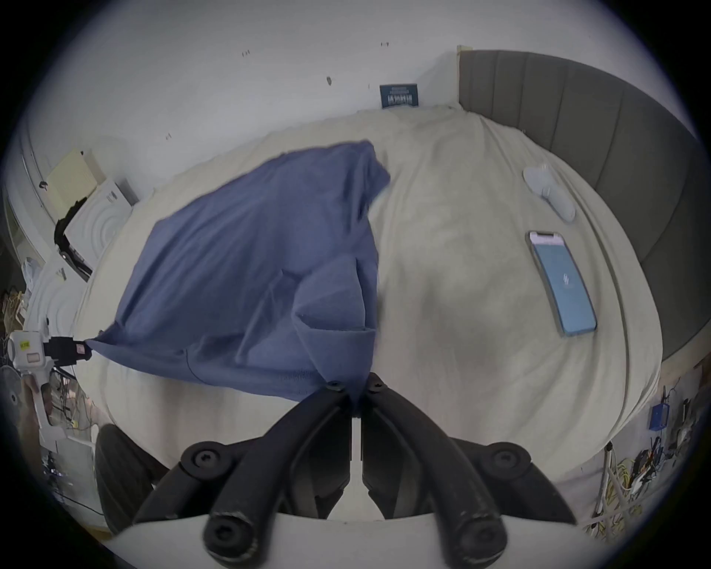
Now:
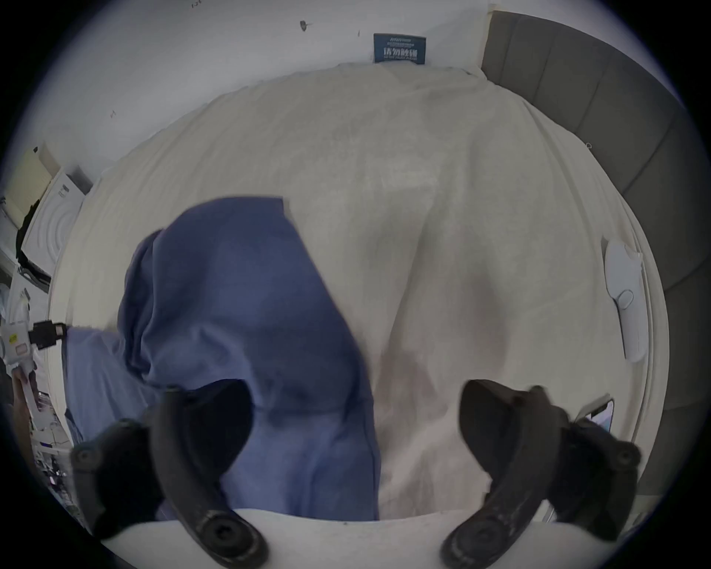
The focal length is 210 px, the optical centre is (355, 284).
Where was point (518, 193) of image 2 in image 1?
[460, 160]
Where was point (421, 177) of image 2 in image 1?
[412, 159]
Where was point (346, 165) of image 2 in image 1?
[379, 158]
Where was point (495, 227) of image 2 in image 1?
[445, 170]
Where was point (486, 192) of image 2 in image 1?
[442, 161]
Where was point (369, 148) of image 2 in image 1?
[388, 152]
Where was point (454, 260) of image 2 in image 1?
[427, 179]
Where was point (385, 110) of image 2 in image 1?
[394, 137]
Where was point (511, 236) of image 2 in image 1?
[454, 172]
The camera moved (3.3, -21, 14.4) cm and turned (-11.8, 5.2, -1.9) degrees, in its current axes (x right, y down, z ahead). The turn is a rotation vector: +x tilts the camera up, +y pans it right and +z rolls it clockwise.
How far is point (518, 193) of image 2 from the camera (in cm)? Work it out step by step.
Match in image 1: (460, 160)
Lens distortion: too large to triangulate
Depth ≈ 14.0 cm
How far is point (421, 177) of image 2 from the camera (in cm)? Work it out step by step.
Match in image 1: (412, 159)
Lens distortion: too large to triangulate
Depth ≈ 15.1 cm
